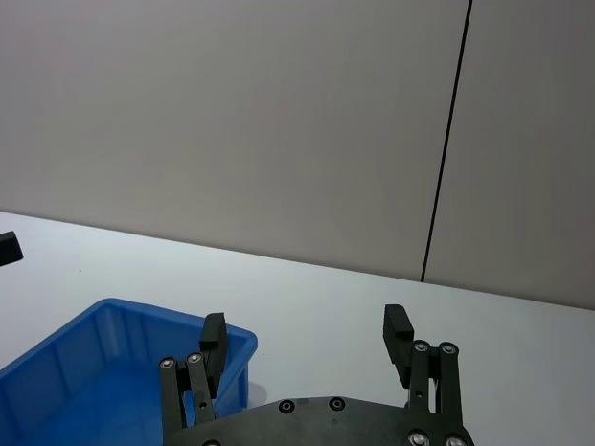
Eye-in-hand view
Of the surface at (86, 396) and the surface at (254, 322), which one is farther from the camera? the surface at (254, 322)
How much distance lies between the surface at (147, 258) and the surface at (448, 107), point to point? 0.503 meters
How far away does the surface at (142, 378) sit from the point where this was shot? 0.383 meters
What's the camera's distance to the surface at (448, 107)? 0.479 meters
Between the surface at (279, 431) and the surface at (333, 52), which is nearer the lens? the surface at (279, 431)
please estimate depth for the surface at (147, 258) 0.615 meters
